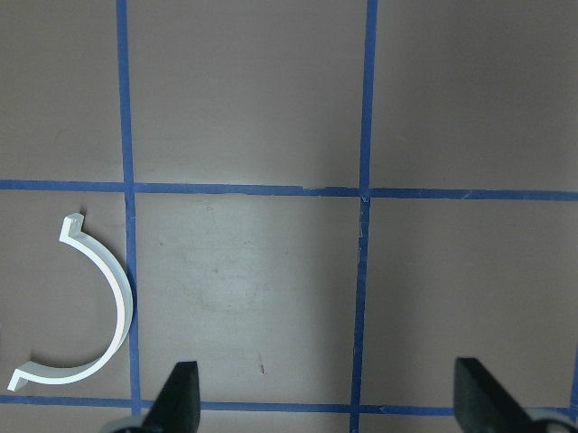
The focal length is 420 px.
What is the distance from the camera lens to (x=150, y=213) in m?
0.43

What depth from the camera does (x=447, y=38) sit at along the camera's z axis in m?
0.40

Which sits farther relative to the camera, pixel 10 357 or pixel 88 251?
pixel 10 357

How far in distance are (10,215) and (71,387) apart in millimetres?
197

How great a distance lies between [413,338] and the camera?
1.465ft

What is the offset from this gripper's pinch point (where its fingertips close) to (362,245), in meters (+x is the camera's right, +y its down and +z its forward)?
(0.061, -0.029, 0.272)

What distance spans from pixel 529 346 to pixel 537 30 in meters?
0.32

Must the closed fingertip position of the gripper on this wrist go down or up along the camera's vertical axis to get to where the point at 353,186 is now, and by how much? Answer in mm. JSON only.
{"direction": "up", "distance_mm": 90}

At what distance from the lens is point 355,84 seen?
1.339 ft

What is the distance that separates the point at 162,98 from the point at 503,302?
0.41 meters

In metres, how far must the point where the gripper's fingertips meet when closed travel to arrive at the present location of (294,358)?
0.31

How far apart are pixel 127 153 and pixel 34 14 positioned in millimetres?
157

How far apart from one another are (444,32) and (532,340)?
0.33 metres

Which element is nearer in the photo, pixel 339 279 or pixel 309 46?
pixel 309 46

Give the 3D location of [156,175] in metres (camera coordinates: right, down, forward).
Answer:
(-0.136, -0.043, 0.423)

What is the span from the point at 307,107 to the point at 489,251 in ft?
0.78

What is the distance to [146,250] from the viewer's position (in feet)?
1.43

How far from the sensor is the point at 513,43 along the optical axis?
15.80 inches

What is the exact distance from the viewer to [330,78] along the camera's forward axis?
407 millimetres

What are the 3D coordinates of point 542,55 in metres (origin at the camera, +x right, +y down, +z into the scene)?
(0.242, -0.157, 0.403)

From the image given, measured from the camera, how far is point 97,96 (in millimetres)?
412

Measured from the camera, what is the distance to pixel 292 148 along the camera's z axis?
1.370 ft

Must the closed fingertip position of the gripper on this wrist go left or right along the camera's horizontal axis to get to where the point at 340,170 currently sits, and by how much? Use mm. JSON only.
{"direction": "right", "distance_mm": 37}

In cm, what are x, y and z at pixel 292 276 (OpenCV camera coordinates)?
(0.1, 6.1, 43.7)
